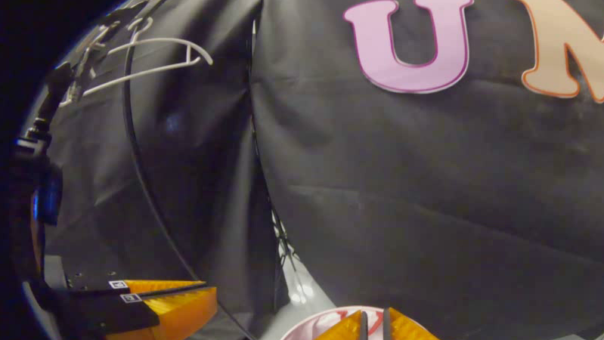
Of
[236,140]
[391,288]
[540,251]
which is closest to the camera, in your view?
[540,251]

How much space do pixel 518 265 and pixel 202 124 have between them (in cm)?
90.5

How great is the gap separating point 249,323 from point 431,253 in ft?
2.51

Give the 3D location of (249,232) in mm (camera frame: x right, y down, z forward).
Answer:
(-187, 230, 794)

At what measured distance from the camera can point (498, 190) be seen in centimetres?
35.5

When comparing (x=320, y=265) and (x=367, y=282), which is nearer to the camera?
(x=367, y=282)

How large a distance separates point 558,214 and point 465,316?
45.3 cm

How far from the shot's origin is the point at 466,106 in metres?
0.37

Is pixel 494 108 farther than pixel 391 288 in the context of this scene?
No

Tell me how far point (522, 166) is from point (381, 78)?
1.193 feet

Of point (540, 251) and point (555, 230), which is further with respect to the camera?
point (540, 251)

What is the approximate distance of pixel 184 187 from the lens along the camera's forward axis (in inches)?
24.64

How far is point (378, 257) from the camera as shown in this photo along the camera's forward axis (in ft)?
2.00

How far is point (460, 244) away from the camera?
0.43m

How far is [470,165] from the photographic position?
0.39 m

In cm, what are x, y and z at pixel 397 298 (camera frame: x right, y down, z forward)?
(28.0, 45.5, 60.6)

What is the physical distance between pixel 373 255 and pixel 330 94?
51.3 cm

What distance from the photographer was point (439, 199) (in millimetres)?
455

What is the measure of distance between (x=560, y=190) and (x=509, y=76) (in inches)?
10.47

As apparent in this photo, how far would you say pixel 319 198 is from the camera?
2.281 feet

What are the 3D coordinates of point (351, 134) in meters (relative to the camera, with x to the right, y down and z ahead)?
(0.114, -0.100, 0.573)

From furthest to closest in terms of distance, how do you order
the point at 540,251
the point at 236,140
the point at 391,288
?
the point at 236,140 → the point at 391,288 → the point at 540,251

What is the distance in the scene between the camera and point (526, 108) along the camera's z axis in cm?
27.6
